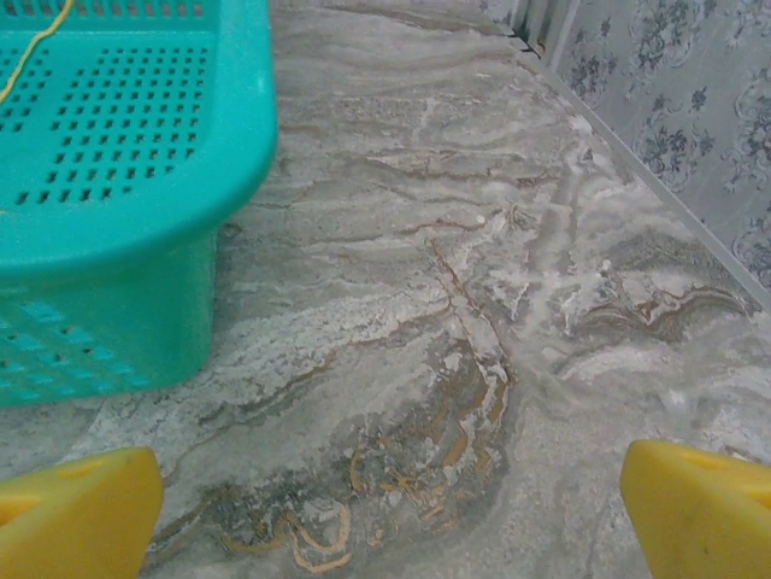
how much to move the arm left or right and up or down so it lines up with the teal basket at <137, 115>
A rough figure will do.
left 14 cm, then up 5 cm
Work out how far the teal basket at <137, 115> is from the camera's viewpoint. A rough figure will do.
26 cm
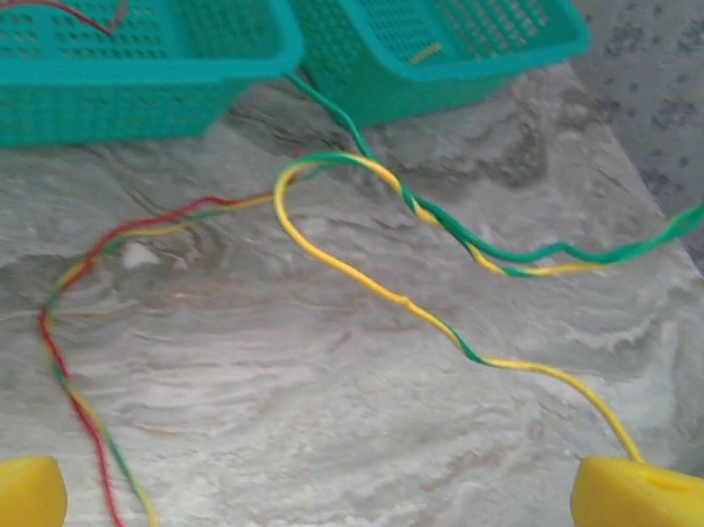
how much to move the arm left or right and up or down so it lines up with the teal basket at <35, 78>
A rough figure will do.
left 13 cm, then up 6 cm
Work out how far the teal basket at <35, 78> is from the camera's viewpoint. A rough figure will do.
23 cm
